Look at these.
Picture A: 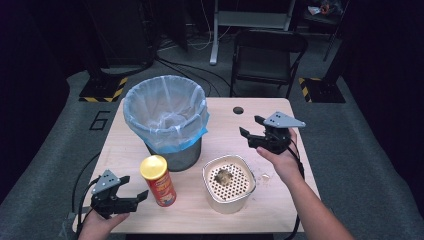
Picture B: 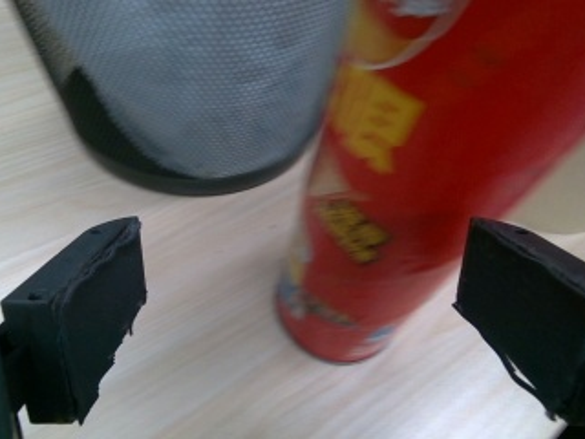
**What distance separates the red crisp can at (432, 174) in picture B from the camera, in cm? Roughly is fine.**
About 10 centimetres.

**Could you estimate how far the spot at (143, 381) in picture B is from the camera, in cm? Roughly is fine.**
19 centimetres.

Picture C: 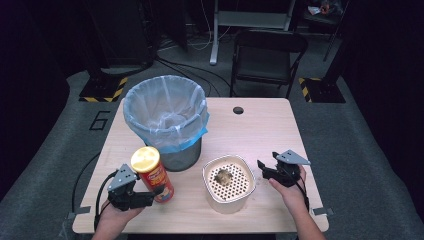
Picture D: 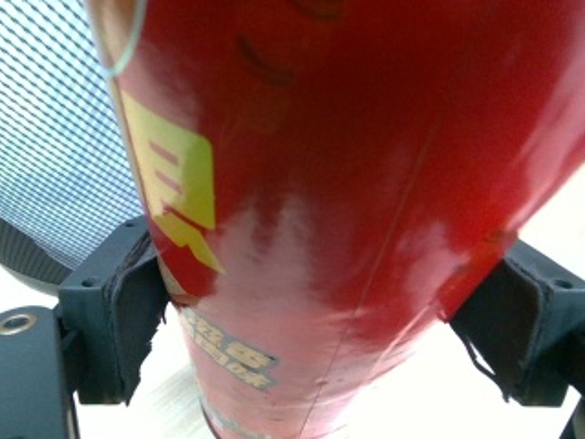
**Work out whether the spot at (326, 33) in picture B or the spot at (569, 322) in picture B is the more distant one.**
The farther one is the spot at (326, 33) in picture B.

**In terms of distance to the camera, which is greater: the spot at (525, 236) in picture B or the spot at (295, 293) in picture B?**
Farther: the spot at (295, 293) in picture B

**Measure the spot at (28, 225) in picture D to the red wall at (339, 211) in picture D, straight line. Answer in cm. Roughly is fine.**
Close to 20 centimetres.

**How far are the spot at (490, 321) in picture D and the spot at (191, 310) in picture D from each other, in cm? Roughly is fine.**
Estimated: 6 centimetres.

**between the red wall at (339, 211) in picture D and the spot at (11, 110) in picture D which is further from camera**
The spot at (11, 110) in picture D is further away.

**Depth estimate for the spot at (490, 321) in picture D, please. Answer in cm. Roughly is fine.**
8 centimetres from the camera.

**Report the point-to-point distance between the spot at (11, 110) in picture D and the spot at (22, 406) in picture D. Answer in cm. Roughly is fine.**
About 14 centimetres, straight-line.

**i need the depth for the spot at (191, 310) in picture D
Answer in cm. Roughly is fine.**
The spot at (191, 310) in picture D sits about 7 centimetres away.

